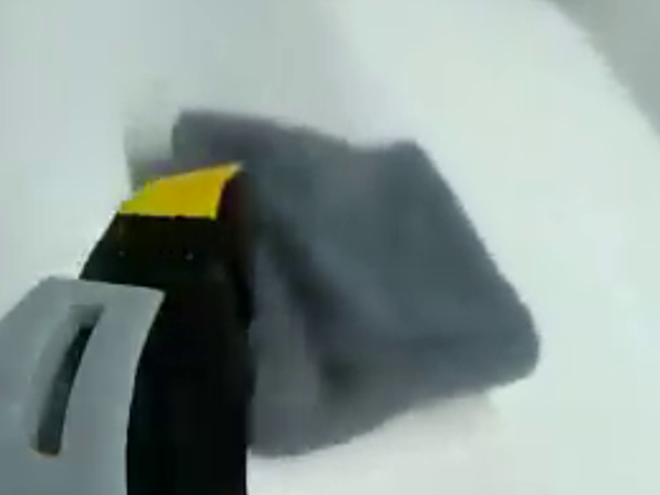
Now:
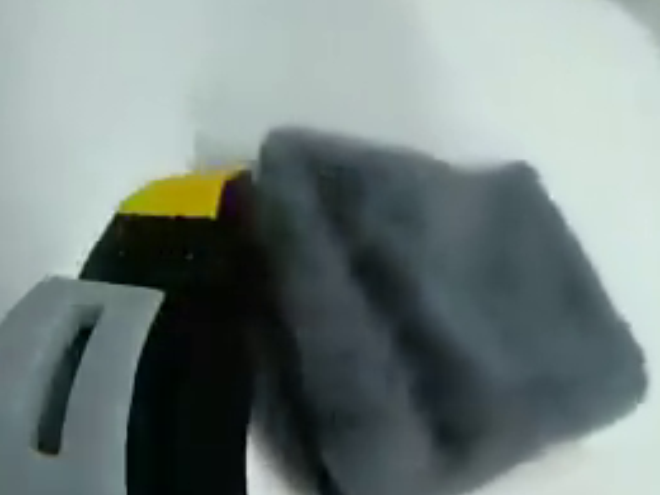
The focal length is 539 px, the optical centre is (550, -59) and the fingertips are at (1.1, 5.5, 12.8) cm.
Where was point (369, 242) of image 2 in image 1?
[265, 205]
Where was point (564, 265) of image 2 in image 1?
[450, 231]
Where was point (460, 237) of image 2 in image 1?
[348, 203]
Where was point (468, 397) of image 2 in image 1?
[351, 341]
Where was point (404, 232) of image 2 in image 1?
[293, 197]
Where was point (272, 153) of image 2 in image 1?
[183, 133]
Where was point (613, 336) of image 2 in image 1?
[497, 295]
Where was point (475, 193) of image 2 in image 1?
[367, 167]
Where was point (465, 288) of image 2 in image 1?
[353, 248]
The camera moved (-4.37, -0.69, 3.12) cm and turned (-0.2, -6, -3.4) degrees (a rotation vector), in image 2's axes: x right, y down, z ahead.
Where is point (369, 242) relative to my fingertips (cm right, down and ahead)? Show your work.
Match in image 1: (265, 205)
Lens distortion: too large to triangulate
Depth: about 17.9 cm
Right of the camera: about -7.1 cm
Down from the camera: about 11.8 cm
Offset = (right, down, depth) - fingertips = (-7.1, 11.8, 17.9) - (1.1, 5.5, 12.8) = (-8.2, 6.3, 5.1) cm
Would closing now pinch that exact spot? no
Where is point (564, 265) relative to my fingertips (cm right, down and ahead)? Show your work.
Match in image 1: (450, 231)
Lens distortion: too large to triangulate
Depth: about 24.8 cm
Right of the camera: about 0.8 cm
Down from the camera: about 17.1 cm
Offset = (right, down, depth) - fingertips = (0.8, 17.1, 24.8) - (1.1, 5.5, 12.8) = (-0.3, 11.6, 12.0) cm
Would closing now pinch that exact spot? no
